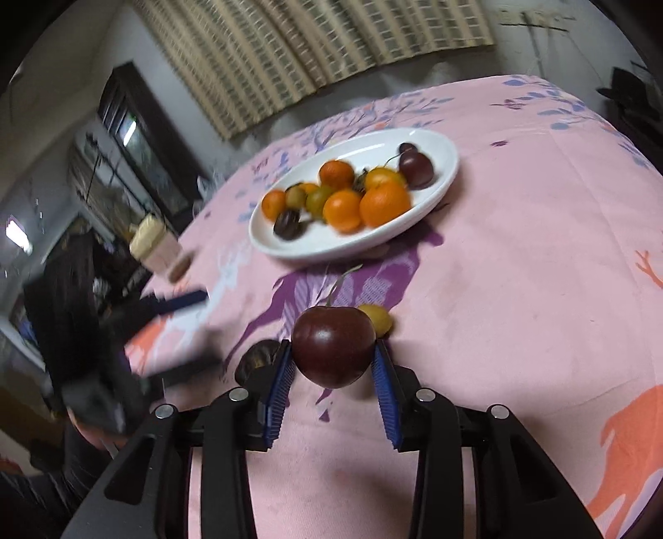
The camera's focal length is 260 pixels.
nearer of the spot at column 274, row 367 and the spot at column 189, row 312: The spot at column 274, row 367.
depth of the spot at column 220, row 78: 868 mm.
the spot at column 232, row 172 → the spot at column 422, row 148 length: 1245 mm.
